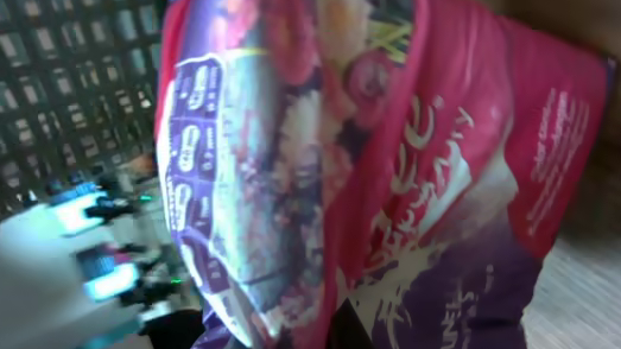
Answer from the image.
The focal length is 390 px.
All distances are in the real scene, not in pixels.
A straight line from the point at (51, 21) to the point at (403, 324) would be 36 cm long.
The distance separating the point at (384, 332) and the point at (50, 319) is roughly 281 cm.
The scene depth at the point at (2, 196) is 38 cm.
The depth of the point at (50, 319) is 228 cm.
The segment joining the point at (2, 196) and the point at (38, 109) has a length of 10 cm.
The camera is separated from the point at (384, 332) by 11 cm.
